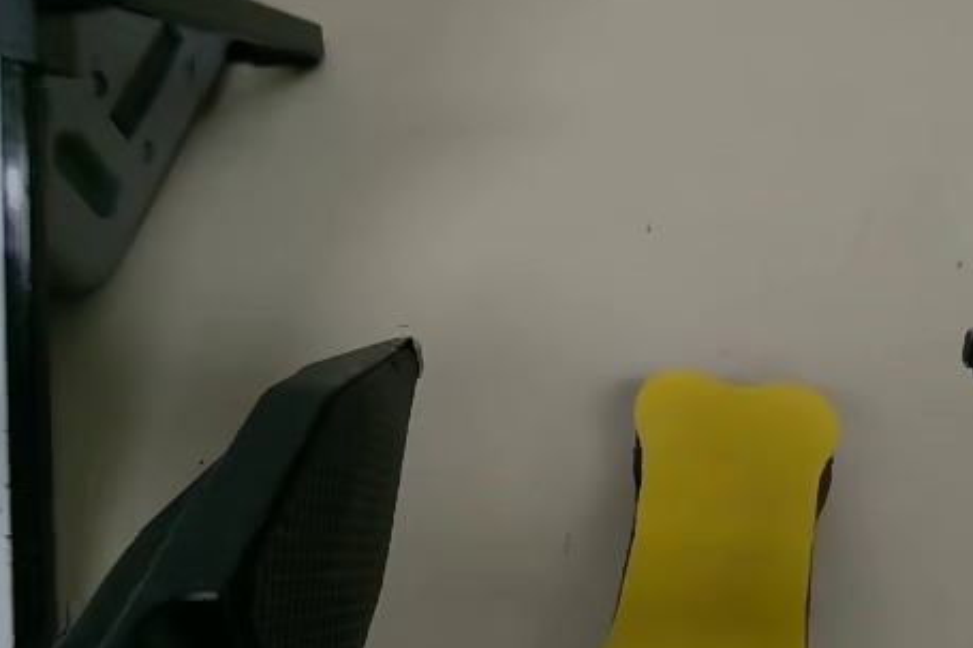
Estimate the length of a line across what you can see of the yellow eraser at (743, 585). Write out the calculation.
True size: about 3.3 cm
Edges: (623, 572), (810, 593)
Size in pixels = sqrt((810 - 623)^2 + (593 - 572)^2) = 188 px
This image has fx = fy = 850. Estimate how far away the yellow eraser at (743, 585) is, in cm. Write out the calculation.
Distance from the camera = focal length * true size / size in pixels = 850 * 3.3 / 188 = 14.9 cm
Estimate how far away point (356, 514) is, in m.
0.08
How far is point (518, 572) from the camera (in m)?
0.16
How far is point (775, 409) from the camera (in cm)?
16.4
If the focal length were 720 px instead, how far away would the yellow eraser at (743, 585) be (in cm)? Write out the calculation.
Distance from the camera = focal length * true size / size in pixels = 720 * 3.3 / 188 = 12.6 cm
